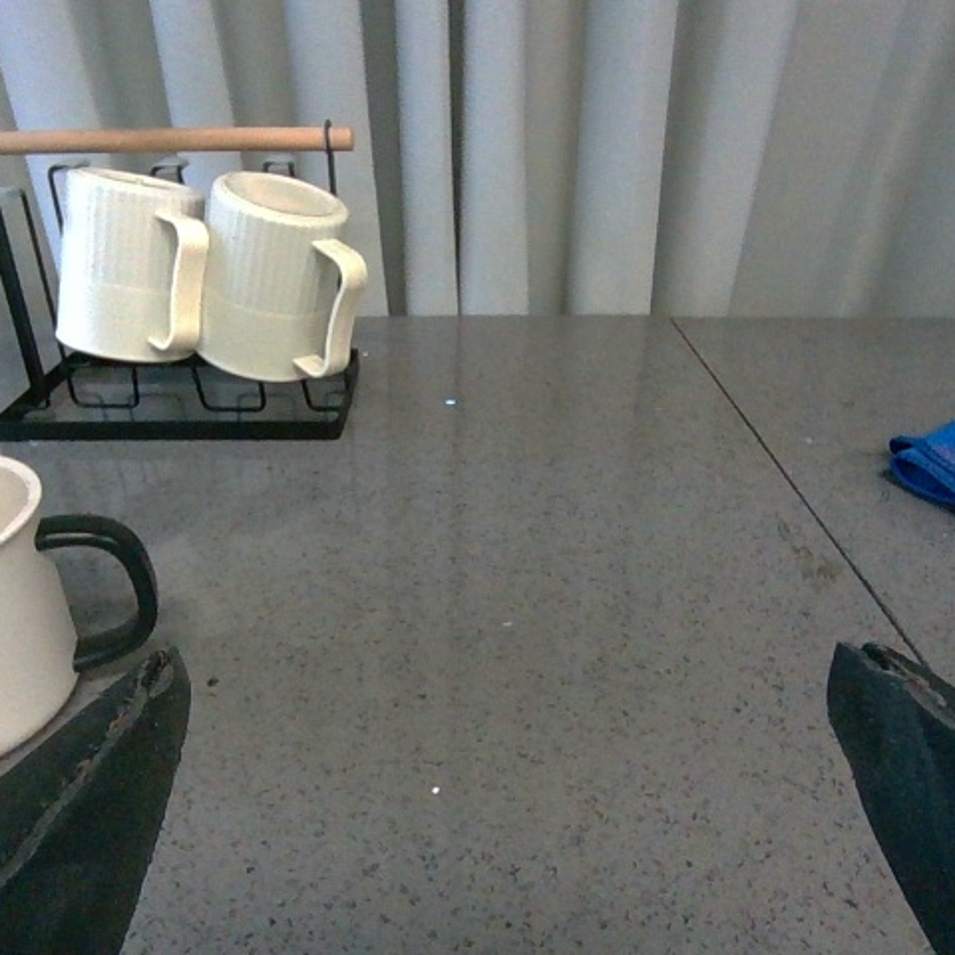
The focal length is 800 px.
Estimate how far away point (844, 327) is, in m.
0.691
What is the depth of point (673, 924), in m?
0.232
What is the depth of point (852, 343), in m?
0.655
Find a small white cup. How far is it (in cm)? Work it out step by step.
Pixel: (134, 233)
Edge pixels: (126, 361), (138, 176)
Size in the image = sqrt((138 - 126)^2 + (361 - 176)^2) = 185 px
Actual size: about 10.1 cm
Distance = focal length * actual size / size in the image = 800 * 10.1 / 185 = 43.7 cm
